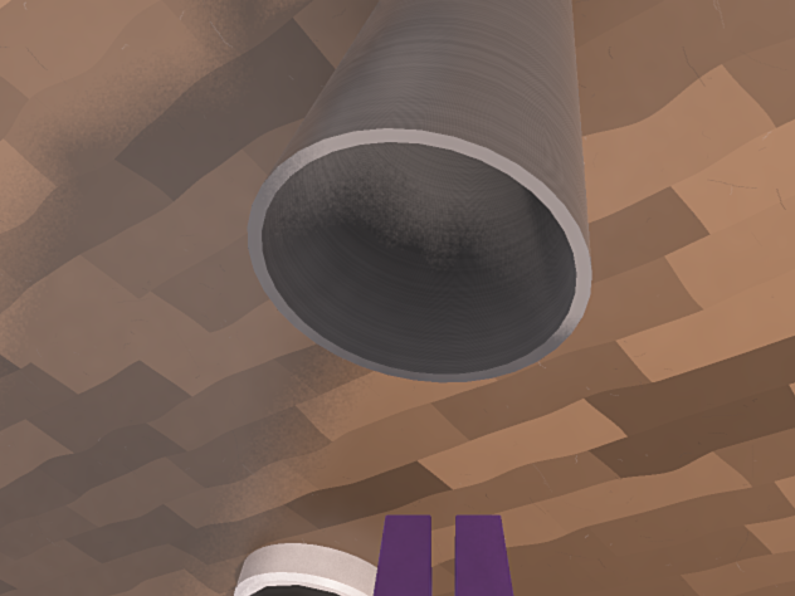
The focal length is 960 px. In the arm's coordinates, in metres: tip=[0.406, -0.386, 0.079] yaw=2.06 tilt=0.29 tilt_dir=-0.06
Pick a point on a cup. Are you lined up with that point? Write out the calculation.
Cup: pixel (432, 218)
Where the gripper would land: (535, 17)
Error right in the picture: about -0.020 m
Error up in the picture: about -0.028 m
Picture right, in the arm's axes = (cos(yaw), sin(yaw)) = (cos(2.06), sin(2.06)) = (-0.470, 0.883)
Picture up, in the arm's axes = (-sin(yaw), cos(yaw)) = (-0.883, -0.470)
Move = error right * picture right + error up * picture up = -0.020 * (-0.470, 0.883) + (-0.028) * (-0.883, -0.470) = (0.034, -0.005) m
Goal = tip + move = (0.406, -0.386) + (0.034, -0.005) = (0.440, -0.391) m
Length of the move = sqrt(0.034^2 + (-0.005)^2) = 0.034 m
Lined up (within 0.02 m)? 0.034 >= 0.02, so no
